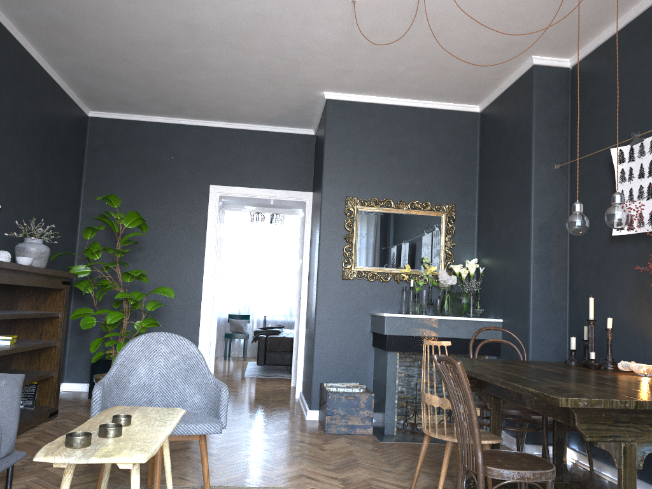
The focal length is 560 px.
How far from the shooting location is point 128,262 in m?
6.08

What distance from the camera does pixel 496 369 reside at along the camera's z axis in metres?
2.83

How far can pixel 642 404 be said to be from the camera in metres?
1.94

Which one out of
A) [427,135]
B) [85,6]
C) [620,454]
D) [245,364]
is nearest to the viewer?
[620,454]

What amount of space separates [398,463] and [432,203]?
2524 mm

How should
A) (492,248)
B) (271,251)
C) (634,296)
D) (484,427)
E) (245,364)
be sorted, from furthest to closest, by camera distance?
(271,251) > (245,364) > (492,248) > (484,427) > (634,296)

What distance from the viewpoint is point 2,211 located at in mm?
4328

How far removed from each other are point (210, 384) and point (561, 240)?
2833 millimetres

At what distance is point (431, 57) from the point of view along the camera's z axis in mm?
4463

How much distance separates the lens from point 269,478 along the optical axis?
127 inches

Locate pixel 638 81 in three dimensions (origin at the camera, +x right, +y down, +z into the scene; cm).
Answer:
(197, -109, 356)

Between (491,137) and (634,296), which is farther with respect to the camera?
(491,137)

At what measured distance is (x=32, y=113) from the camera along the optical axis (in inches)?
187

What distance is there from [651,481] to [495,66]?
3.15 m

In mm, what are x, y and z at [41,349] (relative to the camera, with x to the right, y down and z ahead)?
(-2312, 783, 4590)

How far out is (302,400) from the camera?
5.70 metres

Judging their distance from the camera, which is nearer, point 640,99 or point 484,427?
point 640,99

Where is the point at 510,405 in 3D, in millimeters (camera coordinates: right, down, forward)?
(1155, 947, 3525)

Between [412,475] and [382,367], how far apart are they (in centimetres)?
139

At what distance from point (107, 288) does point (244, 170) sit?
210cm

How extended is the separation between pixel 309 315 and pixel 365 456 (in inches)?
81.0

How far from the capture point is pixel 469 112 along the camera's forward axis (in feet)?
17.9

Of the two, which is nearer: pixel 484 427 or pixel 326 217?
pixel 484 427
